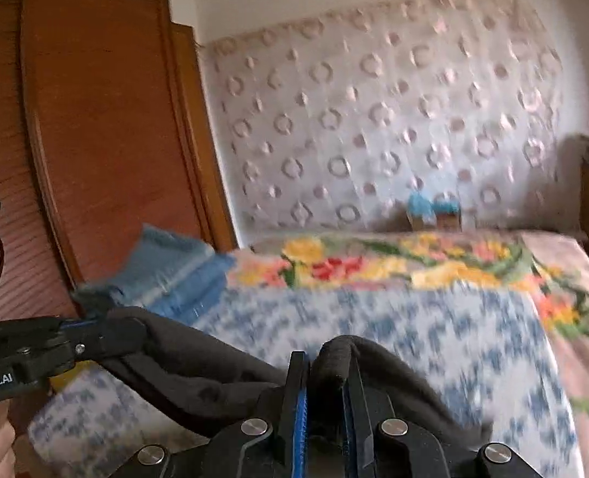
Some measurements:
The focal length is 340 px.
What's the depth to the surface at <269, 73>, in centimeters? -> approximately 198.0 cm
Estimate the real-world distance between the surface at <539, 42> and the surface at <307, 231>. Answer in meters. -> approximately 1.932 m
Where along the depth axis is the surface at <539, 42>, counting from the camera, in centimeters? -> approximately 130.4 cm
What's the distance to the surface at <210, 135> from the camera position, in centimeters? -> approximately 212.9 cm
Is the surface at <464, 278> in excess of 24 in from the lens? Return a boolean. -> true
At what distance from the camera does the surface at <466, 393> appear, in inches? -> approximately 11.9 in
